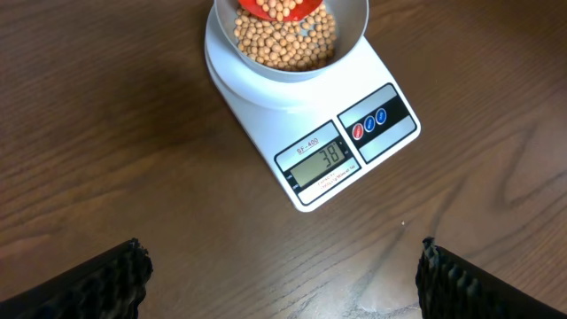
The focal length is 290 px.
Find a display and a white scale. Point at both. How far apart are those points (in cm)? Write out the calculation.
Display: at (328, 158), depth ~ 27.2 cm
White scale: at (328, 124), depth ~ 27.3 cm
Offset across the image ~ 3.2 cm
Depth offset = 27.3 - 27.2 = 0.1 cm
Total distance = sqrt(offset across the image**2 + depth offset**2) = sqrt(3.2**2 + 0.1**2) = 3.2 cm
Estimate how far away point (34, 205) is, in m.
0.26
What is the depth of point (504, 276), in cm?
29.1
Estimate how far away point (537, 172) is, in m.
0.31
